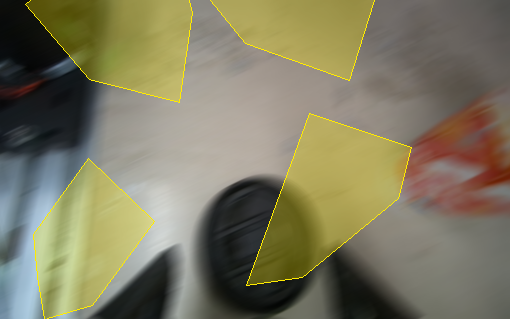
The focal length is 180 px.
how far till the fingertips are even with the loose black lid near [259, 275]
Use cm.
1.0 cm along the approach axis.
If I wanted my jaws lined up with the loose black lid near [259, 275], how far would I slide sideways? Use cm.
About 0.4 cm right.
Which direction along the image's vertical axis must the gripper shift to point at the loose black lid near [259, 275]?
In the picture, down.
